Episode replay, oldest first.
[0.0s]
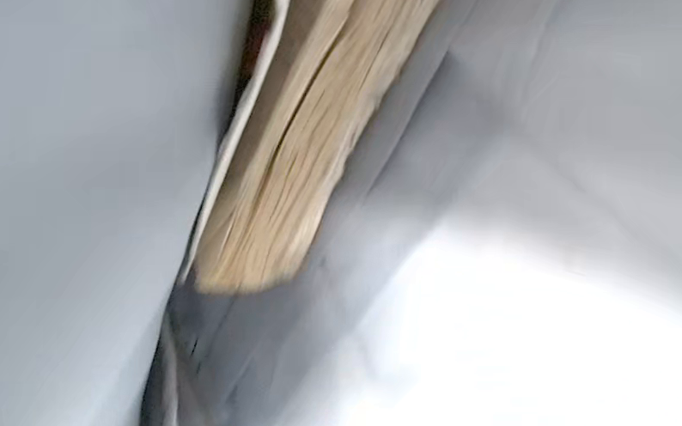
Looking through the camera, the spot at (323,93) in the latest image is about 190 millimetres away.
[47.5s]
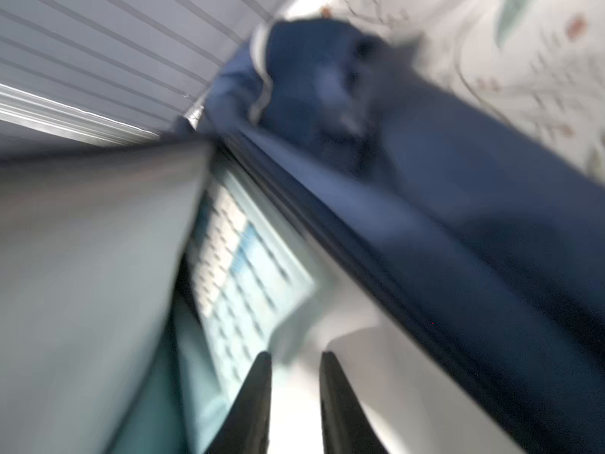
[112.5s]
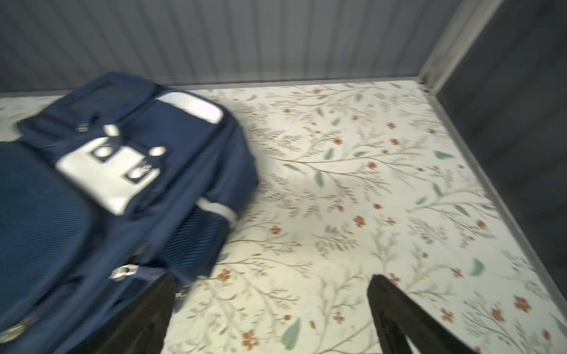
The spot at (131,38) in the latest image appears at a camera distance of 440 millimetres.
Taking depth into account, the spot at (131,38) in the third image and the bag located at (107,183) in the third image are 386 millimetres apart.
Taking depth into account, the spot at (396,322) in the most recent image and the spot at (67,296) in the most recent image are 243 millimetres apart.
